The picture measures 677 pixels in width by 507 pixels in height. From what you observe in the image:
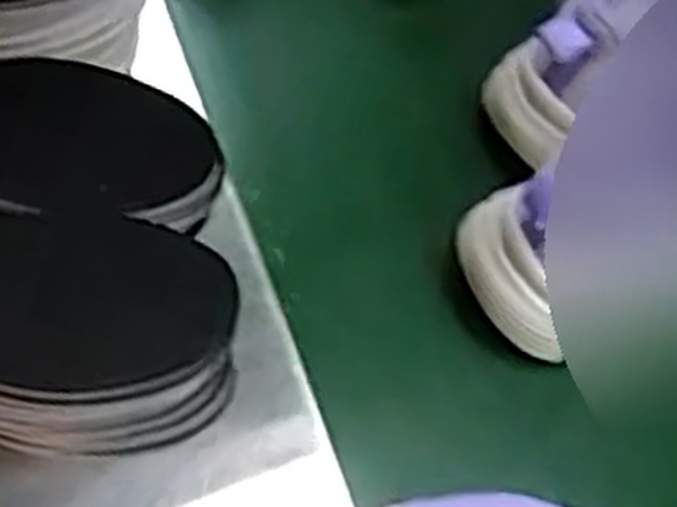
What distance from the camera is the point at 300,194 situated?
0.578 m

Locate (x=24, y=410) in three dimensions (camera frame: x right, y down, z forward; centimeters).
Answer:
(-11.4, 5.7, 42.7)

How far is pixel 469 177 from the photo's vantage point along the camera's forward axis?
1.968 feet

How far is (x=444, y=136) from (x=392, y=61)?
0.163ft

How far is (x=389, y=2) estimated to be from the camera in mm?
639

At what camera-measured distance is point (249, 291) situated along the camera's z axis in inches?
20.27

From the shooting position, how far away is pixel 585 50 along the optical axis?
0.533m

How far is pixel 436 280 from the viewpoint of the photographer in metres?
0.571

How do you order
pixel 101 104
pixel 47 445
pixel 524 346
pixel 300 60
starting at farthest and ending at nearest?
pixel 300 60
pixel 524 346
pixel 101 104
pixel 47 445

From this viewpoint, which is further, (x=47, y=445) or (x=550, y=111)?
(x=550, y=111)

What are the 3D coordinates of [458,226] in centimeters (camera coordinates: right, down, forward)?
(5.5, -1.4, 56.3)

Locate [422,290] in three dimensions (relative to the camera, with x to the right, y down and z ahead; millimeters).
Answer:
(39, 17, 570)

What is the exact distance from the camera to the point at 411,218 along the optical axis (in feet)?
1.909

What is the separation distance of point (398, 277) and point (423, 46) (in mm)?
135

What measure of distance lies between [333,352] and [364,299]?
3.0 centimetres

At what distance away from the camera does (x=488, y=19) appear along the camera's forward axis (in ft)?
2.146

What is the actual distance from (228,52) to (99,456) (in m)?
0.246

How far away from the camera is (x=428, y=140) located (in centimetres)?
60.4

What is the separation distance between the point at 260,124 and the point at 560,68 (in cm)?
14.6

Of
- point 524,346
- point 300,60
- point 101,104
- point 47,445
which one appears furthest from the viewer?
point 300,60

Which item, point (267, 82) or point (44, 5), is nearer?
point (44, 5)

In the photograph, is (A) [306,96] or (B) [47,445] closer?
(B) [47,445]

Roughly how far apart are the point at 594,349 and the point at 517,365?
0.113ft
